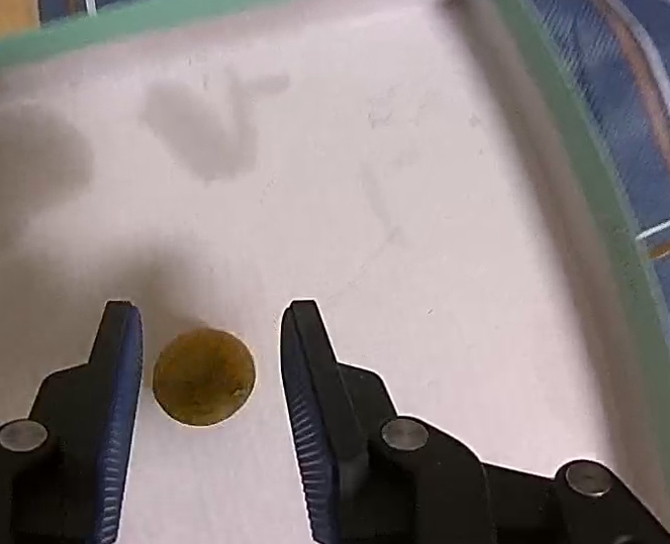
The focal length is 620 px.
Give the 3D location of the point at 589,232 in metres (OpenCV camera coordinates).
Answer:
(0.079, -0.009, 0.180)

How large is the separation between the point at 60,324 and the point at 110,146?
0.059m

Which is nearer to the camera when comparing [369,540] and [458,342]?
[369,540]

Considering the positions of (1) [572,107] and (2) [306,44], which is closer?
(1) [572,107]

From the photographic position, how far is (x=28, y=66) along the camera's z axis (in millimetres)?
175

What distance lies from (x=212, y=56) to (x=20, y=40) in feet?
0.211

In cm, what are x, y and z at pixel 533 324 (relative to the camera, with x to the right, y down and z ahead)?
(6.1, 1.7, 18.3)

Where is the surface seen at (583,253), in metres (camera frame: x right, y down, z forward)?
(0.078, -0.003, 0.184)

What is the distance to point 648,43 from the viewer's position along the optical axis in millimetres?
207

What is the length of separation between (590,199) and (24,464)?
0.539 feet

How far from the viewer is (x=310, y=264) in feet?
0.598

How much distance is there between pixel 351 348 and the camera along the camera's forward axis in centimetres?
17.7

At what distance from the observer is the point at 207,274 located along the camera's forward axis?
0.179 meters

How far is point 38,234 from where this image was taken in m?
0.177

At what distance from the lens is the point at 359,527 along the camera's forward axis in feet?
0.244

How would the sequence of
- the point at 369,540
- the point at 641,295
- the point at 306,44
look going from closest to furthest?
the point at 369,540, the point at 641,295, the point at 306,44

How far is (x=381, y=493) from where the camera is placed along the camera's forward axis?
80mm

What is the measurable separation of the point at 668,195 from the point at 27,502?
8.32 inches

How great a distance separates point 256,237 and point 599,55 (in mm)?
143

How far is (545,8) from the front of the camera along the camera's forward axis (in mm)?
212

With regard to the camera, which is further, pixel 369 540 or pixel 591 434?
pixel 591 434

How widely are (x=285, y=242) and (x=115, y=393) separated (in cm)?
10.1

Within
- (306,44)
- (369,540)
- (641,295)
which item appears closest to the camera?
(369,540)
